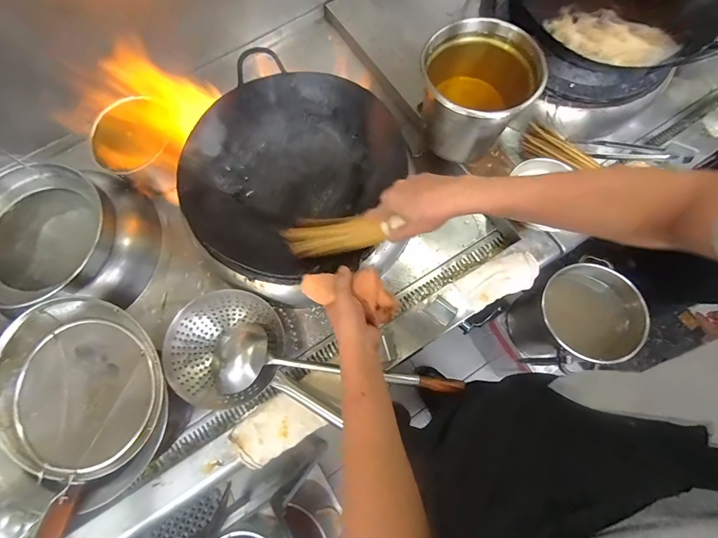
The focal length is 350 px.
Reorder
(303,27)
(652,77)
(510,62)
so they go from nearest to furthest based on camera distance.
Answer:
1. (510,62)
2. (652,77)
3. (303,27)

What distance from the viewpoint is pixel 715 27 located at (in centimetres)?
81.8

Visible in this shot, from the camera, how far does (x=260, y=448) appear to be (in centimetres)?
66.3

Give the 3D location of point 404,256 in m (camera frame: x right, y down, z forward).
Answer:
(0.109, -0.030, 0.826)

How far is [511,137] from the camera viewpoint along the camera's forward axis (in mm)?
871

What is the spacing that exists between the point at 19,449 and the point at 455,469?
682mm

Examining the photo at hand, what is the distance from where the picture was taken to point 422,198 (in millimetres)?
451

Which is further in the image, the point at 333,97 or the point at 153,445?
the point at 333,97

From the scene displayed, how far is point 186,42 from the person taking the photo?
2.915ft

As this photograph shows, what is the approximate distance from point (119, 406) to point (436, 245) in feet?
2.32

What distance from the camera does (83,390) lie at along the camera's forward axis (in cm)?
60.7

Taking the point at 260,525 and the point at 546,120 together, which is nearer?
the point at 260,525

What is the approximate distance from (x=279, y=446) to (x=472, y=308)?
1.549 ft

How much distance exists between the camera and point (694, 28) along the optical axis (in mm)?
831

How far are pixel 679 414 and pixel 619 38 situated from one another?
2.796 feet

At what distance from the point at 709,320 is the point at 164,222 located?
129.4 centimetres

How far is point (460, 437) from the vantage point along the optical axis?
48.4 centimetres

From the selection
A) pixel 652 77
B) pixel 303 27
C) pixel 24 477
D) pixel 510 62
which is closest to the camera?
pixel 24 477

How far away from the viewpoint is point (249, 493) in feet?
4.23

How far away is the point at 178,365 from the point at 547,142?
943 millimetres

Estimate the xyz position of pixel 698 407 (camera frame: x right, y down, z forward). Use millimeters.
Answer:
(220, 90, 224)

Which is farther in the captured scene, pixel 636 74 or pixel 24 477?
pixel 636 74

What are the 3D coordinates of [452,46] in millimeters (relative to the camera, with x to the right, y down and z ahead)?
(195, -465, 723)
